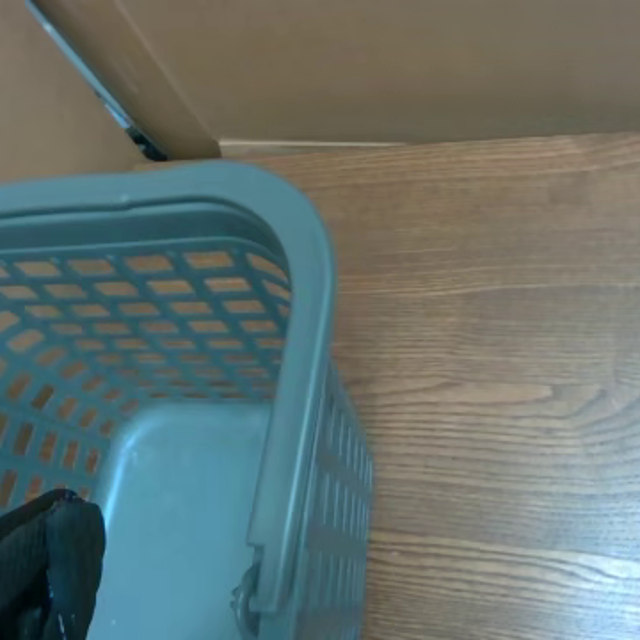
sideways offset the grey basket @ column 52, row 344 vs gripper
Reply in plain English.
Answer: Around 9 inches to the left.
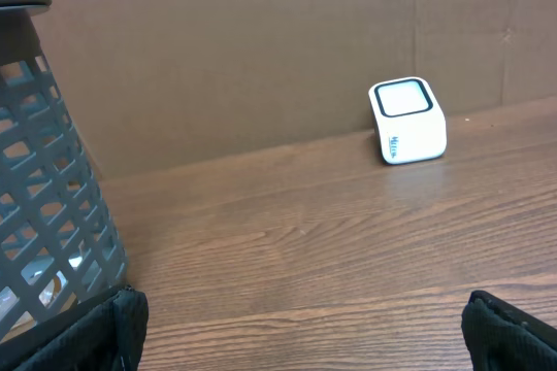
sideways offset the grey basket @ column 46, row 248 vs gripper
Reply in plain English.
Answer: Around 7 inches to the left.
